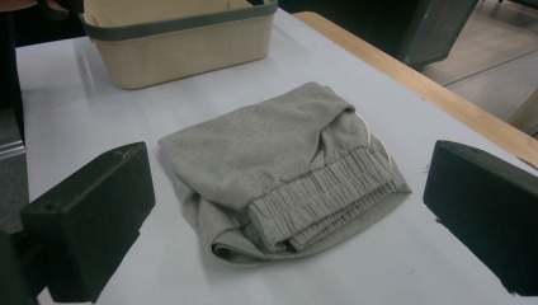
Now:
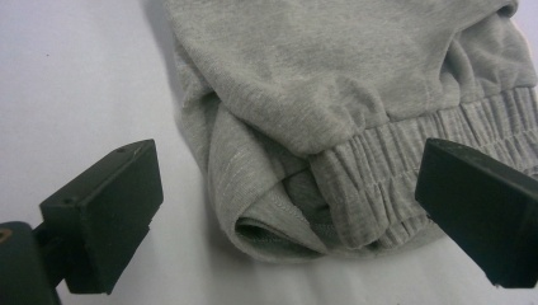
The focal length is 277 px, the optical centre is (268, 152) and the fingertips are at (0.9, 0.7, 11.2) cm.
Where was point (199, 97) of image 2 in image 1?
[191, 196]
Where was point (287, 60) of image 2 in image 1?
[231, 167]
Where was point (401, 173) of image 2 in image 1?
[294, 207]
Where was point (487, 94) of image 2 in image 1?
[341, 156]
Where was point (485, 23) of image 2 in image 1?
[338, 119]
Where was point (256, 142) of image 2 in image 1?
[221, 211]
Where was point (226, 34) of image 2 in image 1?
[199, 163]
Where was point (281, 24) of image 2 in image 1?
[225, 151]
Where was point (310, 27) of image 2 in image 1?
[241, 148]
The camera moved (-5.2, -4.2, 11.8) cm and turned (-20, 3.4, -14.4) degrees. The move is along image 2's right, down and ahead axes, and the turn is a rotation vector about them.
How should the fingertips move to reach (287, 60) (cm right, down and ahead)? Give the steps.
Same point in image 1: (231, 167)
Lens distortion: small
With the camera's turn undone = (231, 167) rotated by (20, -3.4, 14.4) degrees = (222, 56)
Parallax in x = 222 - 287 = -65 px
Pixels from centre = 222 - 268 = -46 px
Depth = (focal length · move right - pixels from centre · move ahead) / parallax = (277 · (-5.2) - (-46) · 11.8) / (-65) = (-1440.4 - (-542.8)) / (-65) = -897.6 / (-65) = 13.8 cm
Right of the camera = (x - centre x) · depth / focal length = (287 - 268) · 13.8 / 277 = 0.9 cm
Down from the camera = (y - centre y) · depth / focal length = (60 - 152) · 13.8 / 277 = -4.6 cm
From the fingertips = (right, down, depth) - fingertips = (0.9, -4.6, 13.8) - (0.9, 0.7, 11.2) = (0.0, -5.3, 2.6) cm
Would closing now pinch that exact spot? no
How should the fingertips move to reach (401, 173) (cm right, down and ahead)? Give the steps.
Same point in image 1: (294, 207)
Lens distortion: small
With the camera's turn undone = (294, 207) rotated by (20, -3.4, 14.4) degrees = (275, 113)
Parallax in x = 275 - 401 = -126 px
Pixels from centre = 275 - 268 = 7 px
Depth = (focal length · move right - pixels from centre · move ahead) / parallax = (277 · (-5.2) - 7 · 11.8) / (-126) = (-1440.4 - 82.6) / (-126) = -1523 / (-126) = 12.1 cm
Right of the camera = (x - centre x) · depth / focal length = (401 - 268) · 12.1 / 277 = 5.8 cm
Down from the camera = (y - centre y) · depth / focal length = (173 - 152) · 12.1 / 277 = 0.9 cm
From the fingertips = (right, down, depth) - fingertips = (5.8, 0.9, 12.1) - (0.9, 0.7, 11.2) = (4.9, 0.2, 0.9) cm
Would closing now pinch that exact spot? maybe
